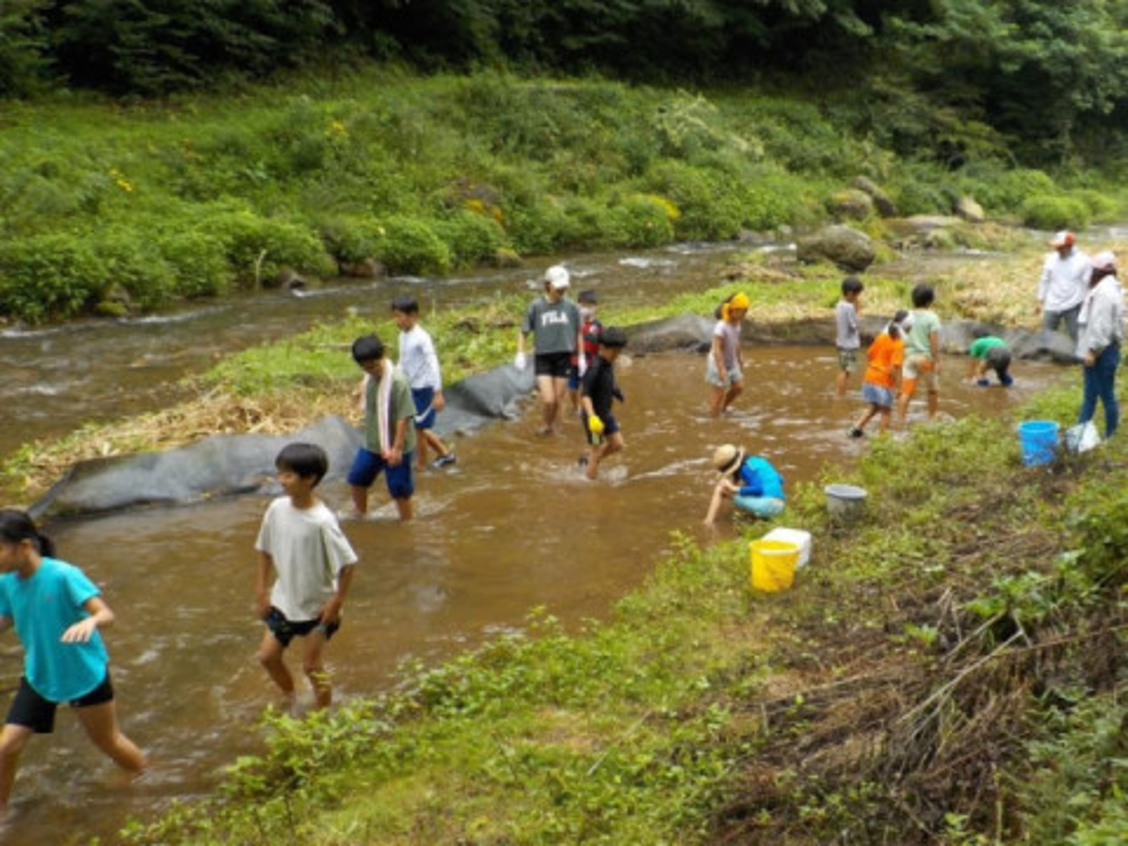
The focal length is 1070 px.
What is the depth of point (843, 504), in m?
7.543
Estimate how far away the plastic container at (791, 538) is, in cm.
684.4
